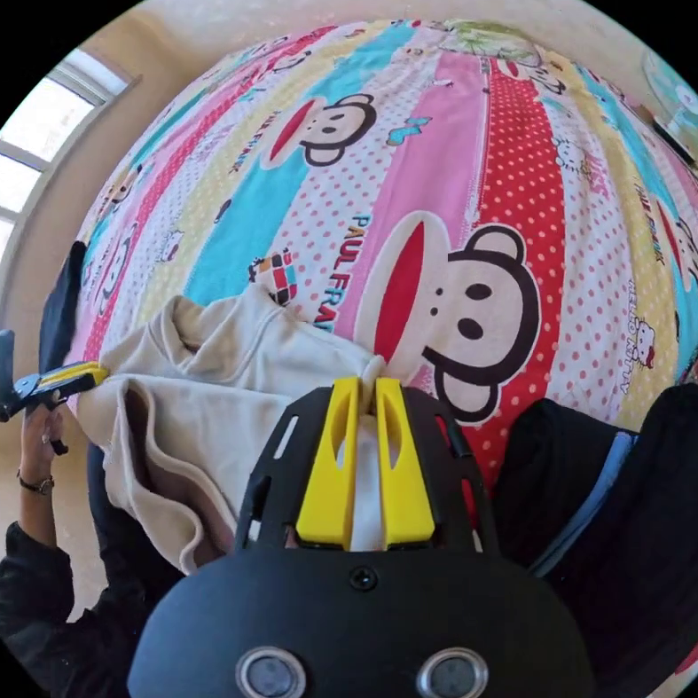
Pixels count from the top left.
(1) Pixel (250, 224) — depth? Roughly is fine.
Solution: About 0.35 meters.
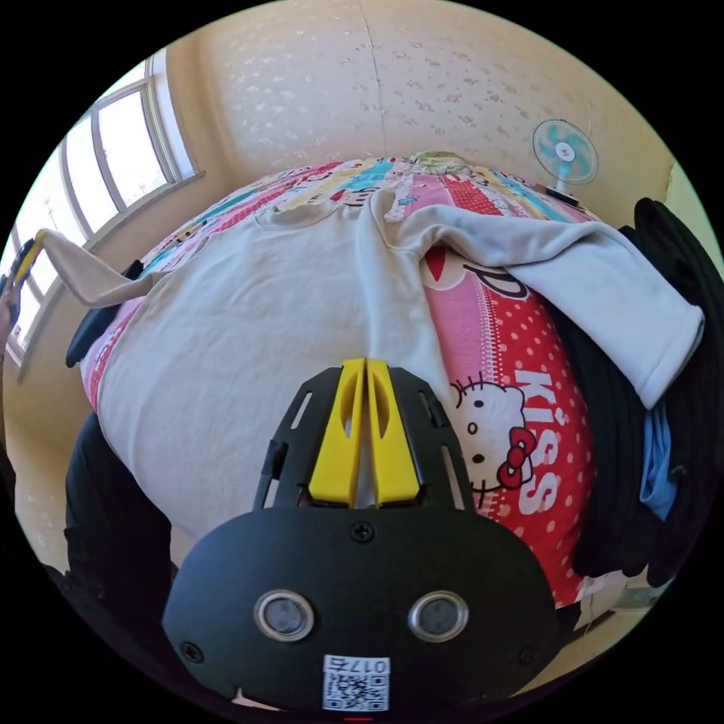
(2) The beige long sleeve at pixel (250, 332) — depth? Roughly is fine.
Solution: About 0.22 meters.
